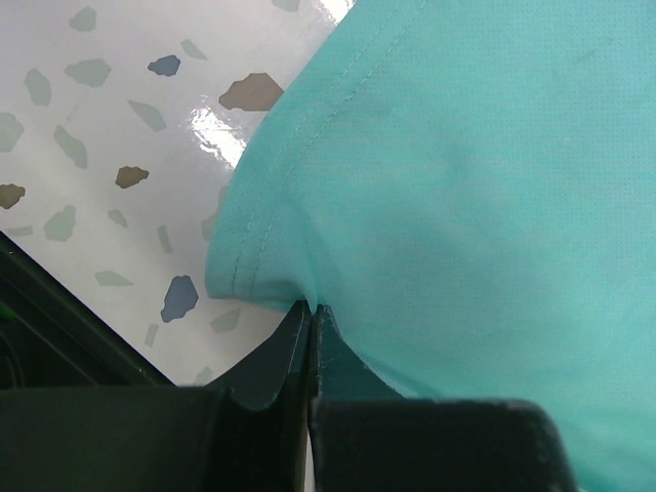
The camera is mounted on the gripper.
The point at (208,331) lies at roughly 15.9cm from the camera.
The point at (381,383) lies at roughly 8.0cm from the camera.
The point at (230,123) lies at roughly 13.9cm from the camera.
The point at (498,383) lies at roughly 15.7cm from the camera.
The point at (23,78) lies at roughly 14.0cm from the camera.
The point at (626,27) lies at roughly 12.5cm from the camera.
